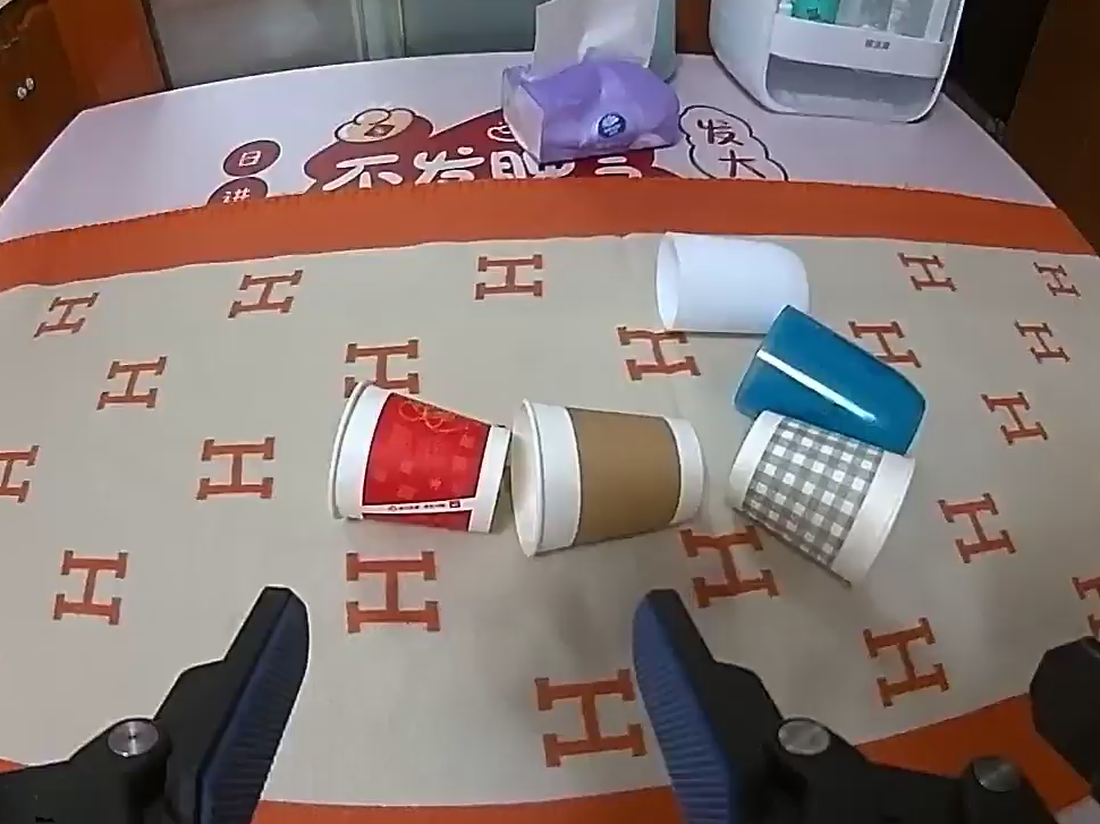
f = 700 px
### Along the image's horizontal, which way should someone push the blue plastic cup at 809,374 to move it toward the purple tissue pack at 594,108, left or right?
left

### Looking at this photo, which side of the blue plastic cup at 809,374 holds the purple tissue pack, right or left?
left

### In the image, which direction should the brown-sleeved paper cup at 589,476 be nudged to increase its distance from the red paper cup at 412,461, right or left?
right

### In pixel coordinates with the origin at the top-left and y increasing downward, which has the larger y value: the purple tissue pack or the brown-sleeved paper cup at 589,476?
the brown-sleeved paper cup

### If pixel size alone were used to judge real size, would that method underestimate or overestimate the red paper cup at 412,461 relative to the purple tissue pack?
overestimate

